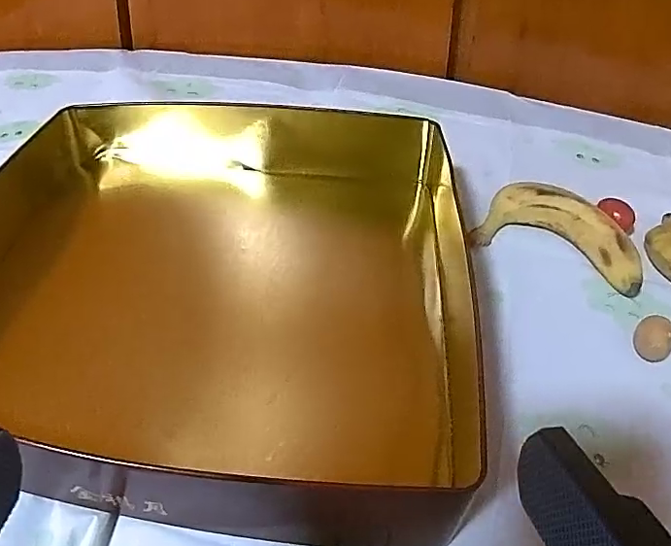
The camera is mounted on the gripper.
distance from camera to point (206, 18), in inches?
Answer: Point (206, 18) is at a depth of 23.8 in.
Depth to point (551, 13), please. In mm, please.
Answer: Relative to the camera, point (551, 13) sits at a depth of 530 mm.
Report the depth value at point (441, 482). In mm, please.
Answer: Relative to the camera, point (441, 482) sits at a depth of 251 mm.
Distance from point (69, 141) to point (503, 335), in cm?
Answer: The distance separating point (503, 335) and point (69, 141) is roughly 33.0 cm.
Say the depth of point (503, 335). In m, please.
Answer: Point (503, 335) sits 0.324 m from the camera.
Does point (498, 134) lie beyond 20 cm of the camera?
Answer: Yes.
